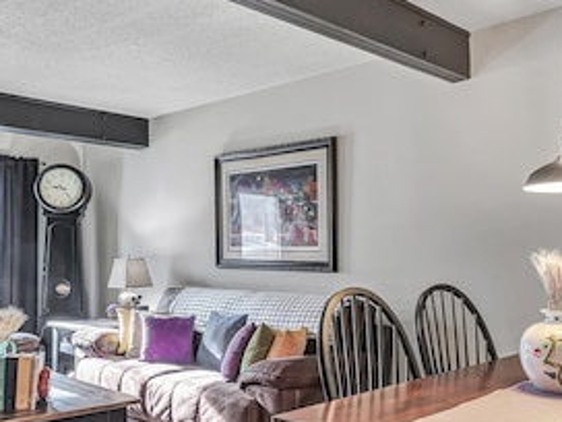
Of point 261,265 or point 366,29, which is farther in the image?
point 261,265

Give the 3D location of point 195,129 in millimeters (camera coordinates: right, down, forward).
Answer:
(-683, -629, 5477)

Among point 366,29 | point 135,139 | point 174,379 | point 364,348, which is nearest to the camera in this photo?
point 364,348

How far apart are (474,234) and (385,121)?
0.92 m

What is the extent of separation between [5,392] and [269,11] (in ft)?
6.50

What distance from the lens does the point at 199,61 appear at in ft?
13.9

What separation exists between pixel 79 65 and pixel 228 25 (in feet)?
3.99

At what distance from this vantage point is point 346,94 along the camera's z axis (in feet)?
14.2

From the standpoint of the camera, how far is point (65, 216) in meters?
6.11

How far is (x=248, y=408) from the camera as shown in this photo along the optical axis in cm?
329

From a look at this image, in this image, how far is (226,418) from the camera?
3351 millimetres

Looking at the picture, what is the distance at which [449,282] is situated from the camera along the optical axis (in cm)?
368

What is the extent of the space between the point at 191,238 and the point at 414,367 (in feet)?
10.7

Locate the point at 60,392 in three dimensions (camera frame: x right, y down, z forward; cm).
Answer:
(-112, 93, 334)

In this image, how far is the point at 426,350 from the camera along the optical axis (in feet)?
8.70

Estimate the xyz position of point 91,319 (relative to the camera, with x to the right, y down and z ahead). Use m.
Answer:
(-1.74, 1.01, 6.11)

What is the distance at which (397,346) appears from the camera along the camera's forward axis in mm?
3569

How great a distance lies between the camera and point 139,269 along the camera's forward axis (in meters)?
5.50

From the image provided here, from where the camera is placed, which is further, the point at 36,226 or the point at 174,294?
the point at 36,226

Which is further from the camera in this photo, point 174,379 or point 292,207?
point 292,207

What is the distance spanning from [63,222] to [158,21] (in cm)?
304

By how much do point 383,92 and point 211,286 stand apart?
205 centimetres

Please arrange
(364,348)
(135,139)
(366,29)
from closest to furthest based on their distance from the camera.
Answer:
(364,348), (366,29), (135,139)
